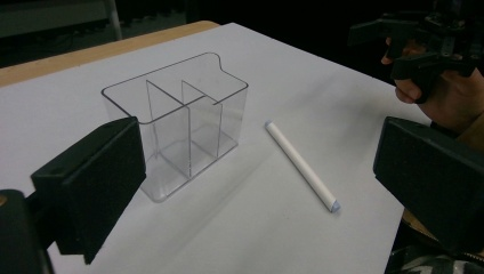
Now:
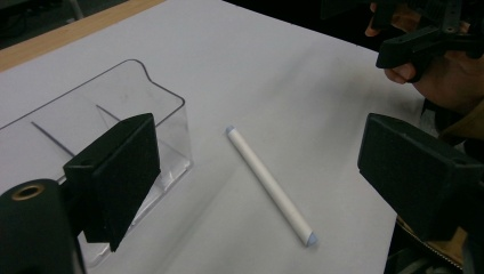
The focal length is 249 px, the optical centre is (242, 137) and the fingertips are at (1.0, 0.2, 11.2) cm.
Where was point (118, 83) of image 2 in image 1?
[198, 68]
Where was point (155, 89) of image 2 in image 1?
[225, 75]
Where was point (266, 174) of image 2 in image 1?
[298, 157]
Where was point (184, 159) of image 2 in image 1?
[230, 139]
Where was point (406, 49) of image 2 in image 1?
[414, 65]
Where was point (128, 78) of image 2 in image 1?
[205, 65]
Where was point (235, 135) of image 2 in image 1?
[273, 127]
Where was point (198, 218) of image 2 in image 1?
[242, 182]
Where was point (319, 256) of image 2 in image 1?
[341, 220]
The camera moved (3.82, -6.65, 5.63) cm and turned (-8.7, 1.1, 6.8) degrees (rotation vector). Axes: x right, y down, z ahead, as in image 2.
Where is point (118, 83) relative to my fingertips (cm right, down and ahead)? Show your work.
Same point in image 1: (198, 68)
Lens distortion: small
Corrected for the turn = (198, 68) rotated by (8.7, -1.1, -6.8) degrees = (180, 31)
Parallax in x = 180 - 118 = 62 px
Pixels from centre = 180 - 242 = -62 px
Depth = (focal length * move right - pixels from centre * move ahead) / parallax = (249 * 3.82 - (-62) * 5.63) / 62 = (951.18 - (-349.06)) / 62 = 1300.24 / 62 = 21.0 cm
Right of the camera ~ -10.6 cm
Down from the camera ~ -4.5 cm
Offset = (right, down, depth) - fingertips = (-10.6, -4.5, 21.0) - (1.0, 0.2, 11.2) = (-11.6, -4.7, 9.8) cm
Between the fingers? no
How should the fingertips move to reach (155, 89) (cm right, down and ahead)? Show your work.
Same point in image 1: (225, 75)
Lens distortion: small
Corrected for the turn = (225, 75) rotated by (8.7, -1.1, -6.8) degrees = (209, 36)
Parallax in x = 209 - 155 = 54 px
Pixels from centre = 209 - 242 = -33 px
Depth = (focal length * move right - pixels from centre * move ahead) / parallax = (249 * 3.82 - (-33) * 5.63) / 54 = (951.18 - (-185.79)) / 54 = 1136.97 / 54 = 21.1 cm
Right of the camera = (x - centre x) * depth / focal length = (155 - 242) * 21.1 / 249 = -7.4 cm
Down from the camera = (y - centre y) * depth / focal length = (89 - 137) * 21.1 / 249 = -4.1 cm
Offset = (right, down, depth) - fingertips = (-7.4, -4.1, 21.1) - (1.0, 0.2, 11.2) = (-8.4, -4.3, 9.9) cm
Between the fingers? no
